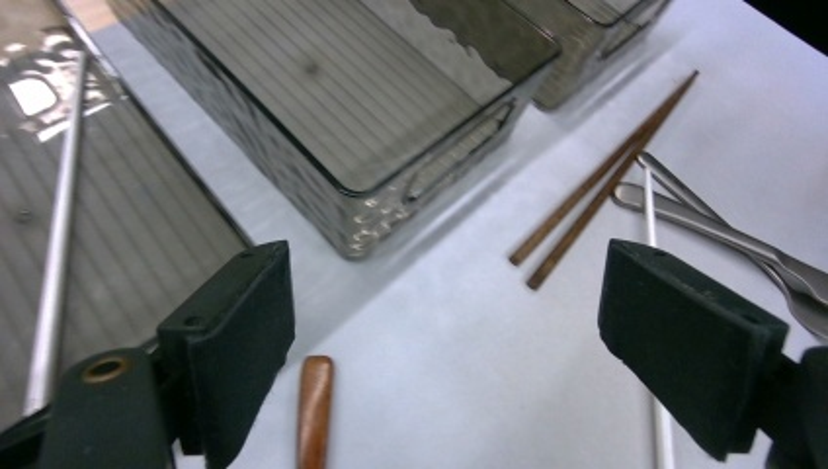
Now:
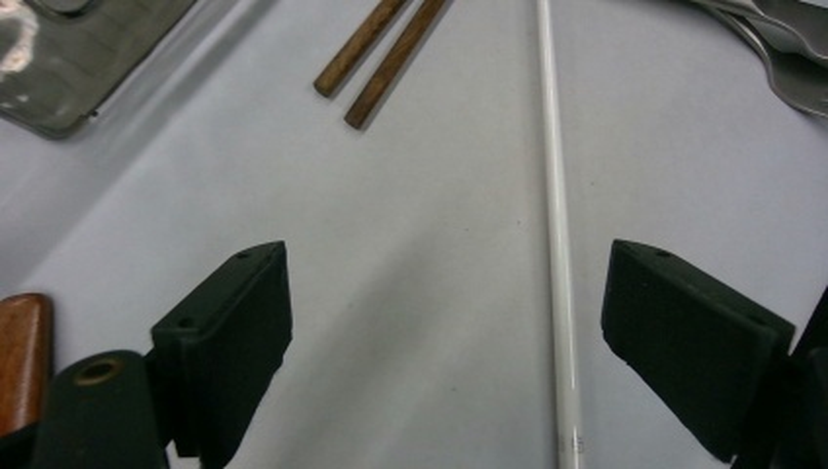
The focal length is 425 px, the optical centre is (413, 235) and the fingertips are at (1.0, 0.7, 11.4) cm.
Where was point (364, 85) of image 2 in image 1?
[540, 262]
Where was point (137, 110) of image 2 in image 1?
[398, 249]
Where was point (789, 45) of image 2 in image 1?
[801, 288]
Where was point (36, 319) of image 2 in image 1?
[323, 376]
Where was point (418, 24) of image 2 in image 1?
[575, 231]
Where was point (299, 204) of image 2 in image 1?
[494, 331]
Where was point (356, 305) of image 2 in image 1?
[526, 407]
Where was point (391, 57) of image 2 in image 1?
[558, 249]
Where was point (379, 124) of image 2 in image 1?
[546, 288]
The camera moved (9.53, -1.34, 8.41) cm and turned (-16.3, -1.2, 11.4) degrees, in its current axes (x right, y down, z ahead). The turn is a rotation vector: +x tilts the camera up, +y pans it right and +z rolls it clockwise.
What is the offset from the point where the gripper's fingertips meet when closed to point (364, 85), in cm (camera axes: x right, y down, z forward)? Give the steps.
Same point in image 1: (540, 262)
Lens distortion: small
Corrected for the turn = (540, 262) rotated by (16.3, 1.2, -11.4) degrees = (545, 112)
Disparity in x = 545 − 364 = 181 px
Pixels from centre = 545 − 413 = 132 px
Depth = (focal length × move right − pixels from centre × move ahead) ÷ disparity = (425 × 9.53 − 132 × 8.41) ÷ 181 = (4050.25 − 1110.12) ÷ 181 = 2940.13 ÷ 181 = 16.2 cm
Right of the camera = (x − centre x) × depth ÷ focal length = (364 − 413) × 16.2 ÷ 425 = -1.9 cm
Down from the camera = (y − centre y) × depth ÷ focal length = (85 − 235) × 16.2 ÷ 425 = -5.7 cm
Offset = (right, down, depth) − fingertips = (-1.9, -5.7, 16.2) − (1.0, 0.7, 11.4) = (-2.9, -6.4, 4.8) cm
Between the fingers? no
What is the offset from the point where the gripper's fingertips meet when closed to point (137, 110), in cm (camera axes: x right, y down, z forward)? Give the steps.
Same point in image 1: (398, 249)
Lens distortion: small
Corrected for the turn = (398, 249) rotated by (16.3, 1.2, -11.4) degrees = (397, 129)
Disparity in x = 397 − 137 = 260 px
Pixels from centre = 397 − 413 = -16 px
Depth = (focal length × move right − pixels from centre × move ahead) ÷ disparity = (425 × 9.53 − (-16) × 8.41) ÷ 260 = (4050.25 − (-134.56)) ÷ 260 = 4184.81 ÷ 260 = 16.1 cm
Right of the camera ≈ -10.6 cm
Down from the camera ≈ -4.8 cm
Offset = (right, down, depth) − fingertips = (-10.6, -4.8, 16.1) − (1.0, 0.7, 11.4) = (-11.6, -5.5, 4.7) cm
Between the fingers? no
